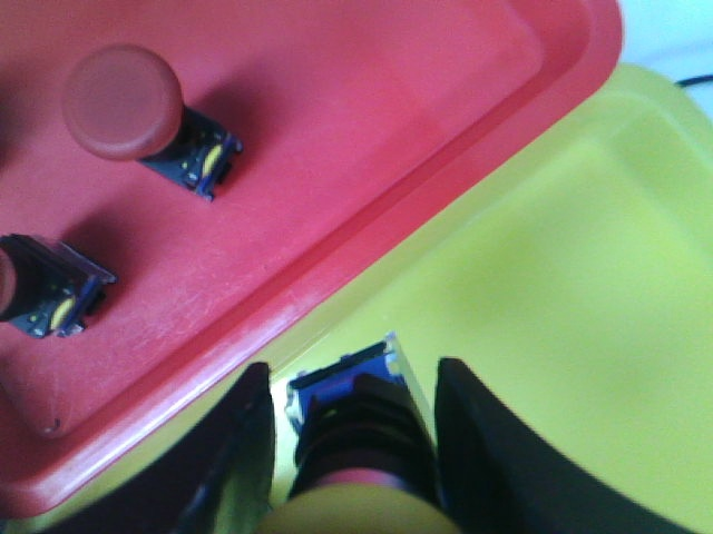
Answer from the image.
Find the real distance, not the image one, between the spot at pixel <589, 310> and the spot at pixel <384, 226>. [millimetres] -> 100 millimetres
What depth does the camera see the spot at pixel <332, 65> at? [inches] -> 9.9 inches
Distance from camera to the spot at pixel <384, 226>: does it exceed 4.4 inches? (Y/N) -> Y
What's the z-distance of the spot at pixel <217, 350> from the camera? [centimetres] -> 21.3 centimetres
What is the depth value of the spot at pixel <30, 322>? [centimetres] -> 20.6 centimetres
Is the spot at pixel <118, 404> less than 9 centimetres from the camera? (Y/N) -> N
